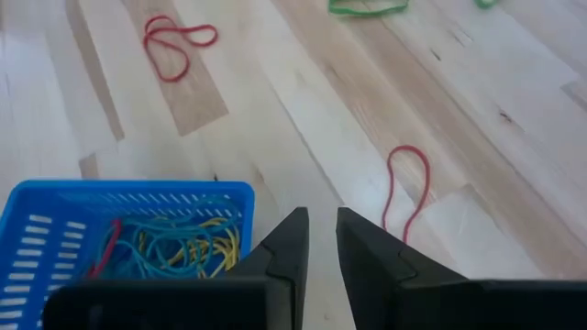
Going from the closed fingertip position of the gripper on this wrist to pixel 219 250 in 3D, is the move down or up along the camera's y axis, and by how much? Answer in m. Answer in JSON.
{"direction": "down", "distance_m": 0.039}

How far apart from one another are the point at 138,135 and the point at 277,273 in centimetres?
24.1

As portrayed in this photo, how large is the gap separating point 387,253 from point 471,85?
0.232 meters

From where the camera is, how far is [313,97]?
0.254 metres

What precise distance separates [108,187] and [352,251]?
0.526 ft

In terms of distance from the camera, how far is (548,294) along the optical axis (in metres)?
0.036

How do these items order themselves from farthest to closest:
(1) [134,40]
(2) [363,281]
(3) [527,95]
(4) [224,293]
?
(1) [134,40] → (3) [527,95] → (2) [363,281] → (4) [224,293]

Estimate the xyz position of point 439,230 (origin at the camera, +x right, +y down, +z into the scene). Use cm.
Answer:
(10.1, 4.4, 20.8)

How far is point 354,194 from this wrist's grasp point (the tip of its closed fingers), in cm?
11.7

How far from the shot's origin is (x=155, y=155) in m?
0.248

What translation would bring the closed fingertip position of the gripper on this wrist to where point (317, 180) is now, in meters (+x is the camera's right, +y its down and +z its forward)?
(0.007, -0.009, 0.119)

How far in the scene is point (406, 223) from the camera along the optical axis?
21.1 cm

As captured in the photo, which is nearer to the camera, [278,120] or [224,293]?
[224,293]

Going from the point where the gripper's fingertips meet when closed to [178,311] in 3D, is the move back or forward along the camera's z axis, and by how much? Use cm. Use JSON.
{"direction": "back", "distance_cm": 7.3}

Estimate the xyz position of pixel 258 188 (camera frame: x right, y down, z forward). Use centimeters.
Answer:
(-2.8, 1.6, 23.0)

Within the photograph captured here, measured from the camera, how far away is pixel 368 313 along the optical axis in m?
0.075

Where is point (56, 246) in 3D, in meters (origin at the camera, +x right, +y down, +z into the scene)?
(-0.164, 0.054, 0.202)

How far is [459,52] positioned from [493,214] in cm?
14.2

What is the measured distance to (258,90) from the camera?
0.261 meters

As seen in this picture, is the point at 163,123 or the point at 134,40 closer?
the point at 163,123

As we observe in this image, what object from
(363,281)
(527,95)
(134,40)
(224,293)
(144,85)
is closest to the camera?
(224,293)

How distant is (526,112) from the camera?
23.2 centimetres

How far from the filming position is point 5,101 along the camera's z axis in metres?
0.282

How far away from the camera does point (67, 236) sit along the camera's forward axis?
210mm

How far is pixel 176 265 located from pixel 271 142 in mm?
115

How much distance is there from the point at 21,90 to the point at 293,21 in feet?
0.889

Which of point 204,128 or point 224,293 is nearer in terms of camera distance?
point 224,293
